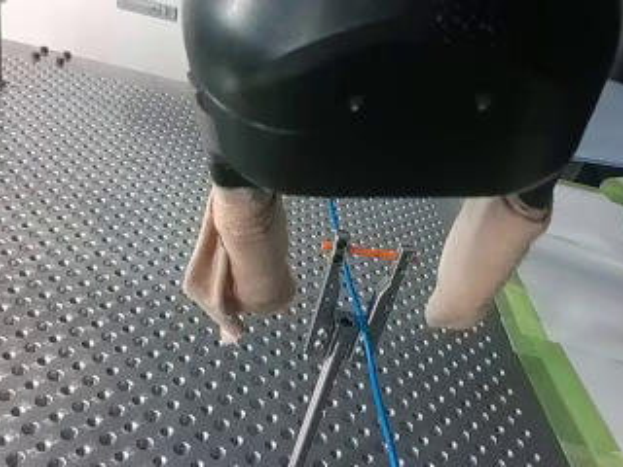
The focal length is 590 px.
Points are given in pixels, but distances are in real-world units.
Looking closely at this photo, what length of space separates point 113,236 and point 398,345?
246 mm

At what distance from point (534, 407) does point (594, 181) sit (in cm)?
64.5

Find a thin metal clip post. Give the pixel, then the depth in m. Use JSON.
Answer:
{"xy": [337, 337], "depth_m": 0.260}

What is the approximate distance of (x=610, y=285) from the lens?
2.159 feet

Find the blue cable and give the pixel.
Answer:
(366,341)

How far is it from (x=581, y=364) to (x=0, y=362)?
0.437 meters

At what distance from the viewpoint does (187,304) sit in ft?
1.434

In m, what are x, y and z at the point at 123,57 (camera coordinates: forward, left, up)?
(0.893, 0.276, 0.259)

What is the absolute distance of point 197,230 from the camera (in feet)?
1.733

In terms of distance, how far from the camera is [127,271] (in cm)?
45.3

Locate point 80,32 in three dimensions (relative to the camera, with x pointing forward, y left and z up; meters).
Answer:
(0.987, 0.373, 0.326)

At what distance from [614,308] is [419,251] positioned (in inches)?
8.59

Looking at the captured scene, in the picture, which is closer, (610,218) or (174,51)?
(610,218)

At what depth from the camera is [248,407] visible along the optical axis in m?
0.366

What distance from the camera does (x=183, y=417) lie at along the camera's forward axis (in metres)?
0.350

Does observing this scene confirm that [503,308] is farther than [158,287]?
Yes

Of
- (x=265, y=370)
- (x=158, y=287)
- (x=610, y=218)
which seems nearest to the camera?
(x=265, y=370)

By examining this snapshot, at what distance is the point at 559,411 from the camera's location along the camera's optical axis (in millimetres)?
434

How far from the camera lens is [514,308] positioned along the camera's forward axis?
546mm
